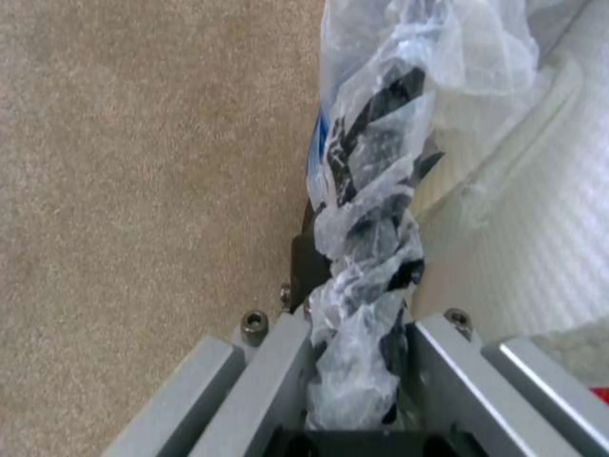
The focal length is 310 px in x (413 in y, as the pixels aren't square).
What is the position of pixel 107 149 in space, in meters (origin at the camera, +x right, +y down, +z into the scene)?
(-0.213, -0.066, 0.332)

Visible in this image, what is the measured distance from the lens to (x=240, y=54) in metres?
0.376

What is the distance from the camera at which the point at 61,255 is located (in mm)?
313

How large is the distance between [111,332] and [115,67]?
0.713 feet

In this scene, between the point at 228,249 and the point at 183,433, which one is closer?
the point at 183,433

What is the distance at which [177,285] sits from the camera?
33.4 centimetres

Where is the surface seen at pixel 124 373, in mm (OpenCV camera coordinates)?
(-184, 110, 315)

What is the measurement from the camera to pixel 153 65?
1.155ft

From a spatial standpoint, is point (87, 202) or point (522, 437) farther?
point (87, 202)

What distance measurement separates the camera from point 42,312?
0.304 metres

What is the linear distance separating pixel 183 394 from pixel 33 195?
0.352 m

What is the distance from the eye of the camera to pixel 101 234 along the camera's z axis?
1.058 ft

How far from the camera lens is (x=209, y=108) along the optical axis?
0.361 m

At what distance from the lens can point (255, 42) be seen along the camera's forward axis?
0.382 metres

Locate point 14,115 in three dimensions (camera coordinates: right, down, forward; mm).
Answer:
(-299, -90, 316)

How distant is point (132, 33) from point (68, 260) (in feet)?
0.658

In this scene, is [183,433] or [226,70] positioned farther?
[226,70]

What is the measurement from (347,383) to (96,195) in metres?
0.340

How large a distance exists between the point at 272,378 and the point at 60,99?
381mm

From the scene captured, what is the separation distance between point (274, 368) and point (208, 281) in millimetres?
283

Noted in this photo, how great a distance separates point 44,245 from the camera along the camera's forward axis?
1.018 ft
